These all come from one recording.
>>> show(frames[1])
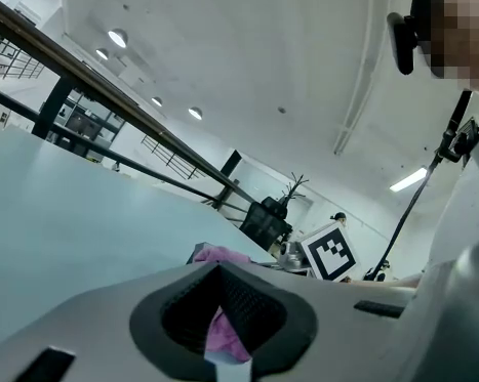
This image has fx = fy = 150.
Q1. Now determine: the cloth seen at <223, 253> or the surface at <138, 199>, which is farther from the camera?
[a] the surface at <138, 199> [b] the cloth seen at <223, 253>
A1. [a] the surface at <138, 199>

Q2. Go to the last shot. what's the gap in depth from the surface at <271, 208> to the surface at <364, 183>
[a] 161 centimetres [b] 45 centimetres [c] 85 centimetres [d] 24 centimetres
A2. [a] 161 centimetres

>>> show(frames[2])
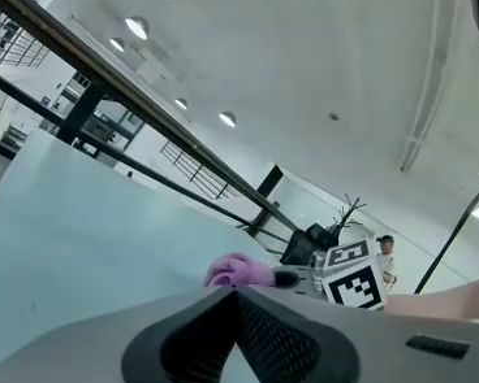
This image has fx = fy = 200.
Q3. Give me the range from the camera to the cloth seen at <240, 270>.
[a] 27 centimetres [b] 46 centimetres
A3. [a] 27 centimetres

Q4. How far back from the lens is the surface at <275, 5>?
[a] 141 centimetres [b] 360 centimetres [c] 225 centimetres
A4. [c] 225 centimetres

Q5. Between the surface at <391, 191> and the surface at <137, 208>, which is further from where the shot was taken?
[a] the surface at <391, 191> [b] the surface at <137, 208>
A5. [a] the surface at <391, 191>

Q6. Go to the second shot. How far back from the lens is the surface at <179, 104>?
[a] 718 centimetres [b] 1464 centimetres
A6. [a] 718 centimetres

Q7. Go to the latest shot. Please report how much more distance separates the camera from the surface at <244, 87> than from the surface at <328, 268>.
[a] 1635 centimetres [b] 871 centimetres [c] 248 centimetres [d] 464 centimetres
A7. [d] 464 centimetres

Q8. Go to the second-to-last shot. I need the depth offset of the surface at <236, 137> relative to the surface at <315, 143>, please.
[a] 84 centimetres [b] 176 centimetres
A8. [a] 84 centimetres

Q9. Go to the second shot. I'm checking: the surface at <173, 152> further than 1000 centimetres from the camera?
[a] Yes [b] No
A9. [b] No

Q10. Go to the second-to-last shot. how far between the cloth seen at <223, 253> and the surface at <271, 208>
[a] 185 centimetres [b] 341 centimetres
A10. [a] 185 centimetres

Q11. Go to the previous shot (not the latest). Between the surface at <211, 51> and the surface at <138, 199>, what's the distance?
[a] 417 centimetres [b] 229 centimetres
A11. [a] 417 centimetres

